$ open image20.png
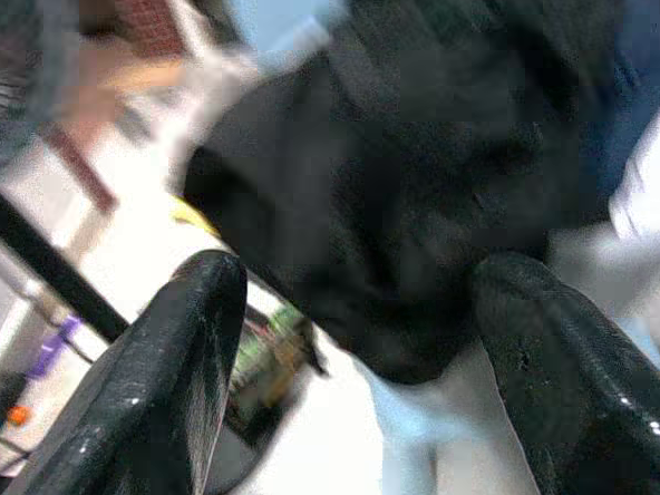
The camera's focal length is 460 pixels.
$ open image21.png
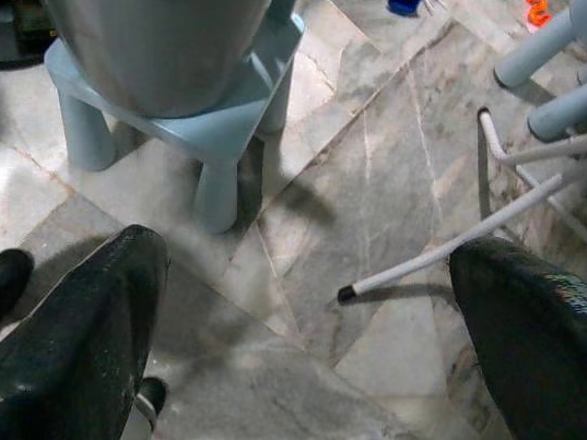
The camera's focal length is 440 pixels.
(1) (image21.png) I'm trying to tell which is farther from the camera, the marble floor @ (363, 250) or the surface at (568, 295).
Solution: the marble floor @ (363, 250)
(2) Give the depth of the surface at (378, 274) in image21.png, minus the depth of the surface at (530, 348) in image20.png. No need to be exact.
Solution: 74 cm
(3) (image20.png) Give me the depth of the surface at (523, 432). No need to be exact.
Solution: ~8 cm
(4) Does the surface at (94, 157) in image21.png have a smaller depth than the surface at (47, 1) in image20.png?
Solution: no
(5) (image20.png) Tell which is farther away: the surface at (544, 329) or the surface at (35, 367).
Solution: the surface at (35, 367)
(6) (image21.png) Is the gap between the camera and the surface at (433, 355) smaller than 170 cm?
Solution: yes
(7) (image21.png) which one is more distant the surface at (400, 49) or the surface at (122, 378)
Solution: the surface at (400, 49)
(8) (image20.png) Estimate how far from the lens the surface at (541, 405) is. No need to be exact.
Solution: ~7 cm
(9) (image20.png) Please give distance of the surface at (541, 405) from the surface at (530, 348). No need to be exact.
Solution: ~1 cm
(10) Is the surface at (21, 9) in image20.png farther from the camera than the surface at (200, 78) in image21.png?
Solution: no
